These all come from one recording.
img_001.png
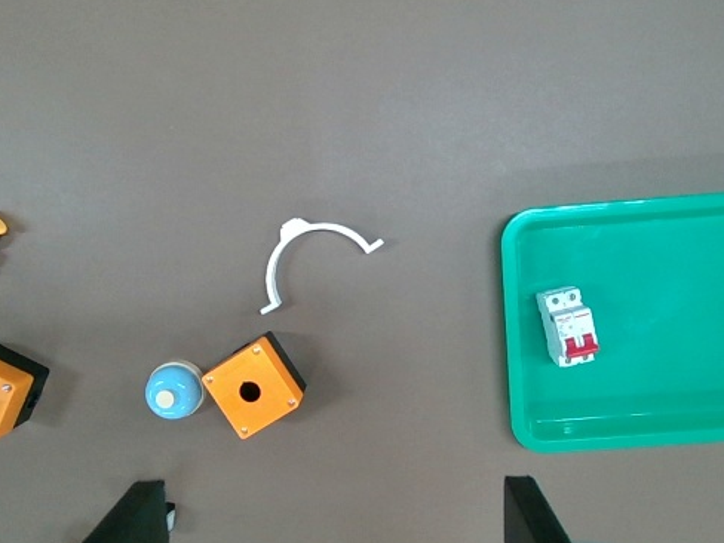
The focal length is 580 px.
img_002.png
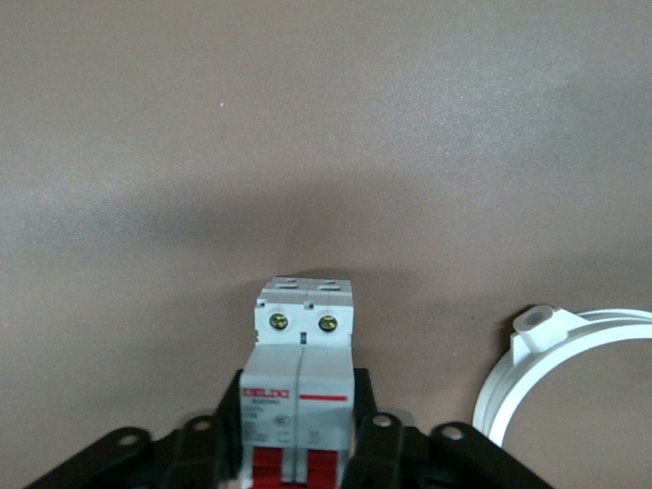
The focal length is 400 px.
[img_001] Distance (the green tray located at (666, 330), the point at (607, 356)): 2.7 inches.
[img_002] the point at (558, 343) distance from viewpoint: 6.6 inches.
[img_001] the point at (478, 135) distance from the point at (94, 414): 21.0 inches.
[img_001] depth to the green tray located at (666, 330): 24.2 inches.
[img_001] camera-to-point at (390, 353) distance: 25.0 inches.
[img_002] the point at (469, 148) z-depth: 6.6 inches.
